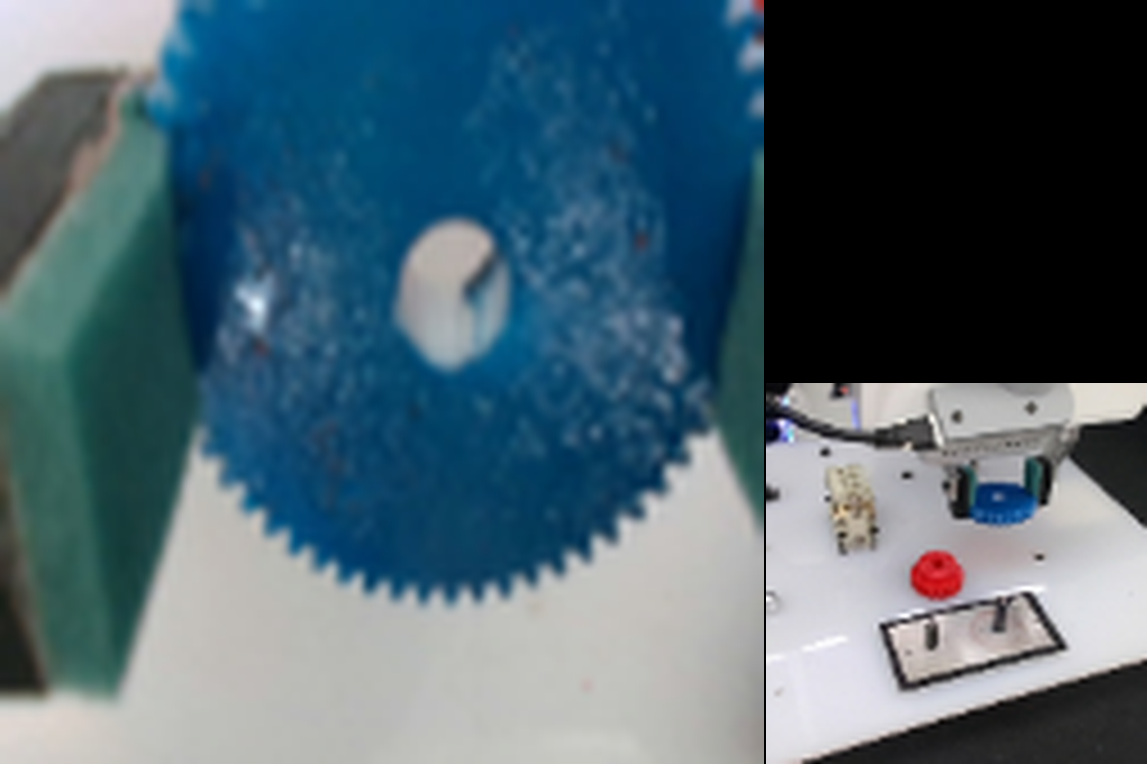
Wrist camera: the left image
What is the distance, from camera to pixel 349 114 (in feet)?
0.358

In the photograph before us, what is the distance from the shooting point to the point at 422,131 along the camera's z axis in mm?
111

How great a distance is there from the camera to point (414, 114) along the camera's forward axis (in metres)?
0.110
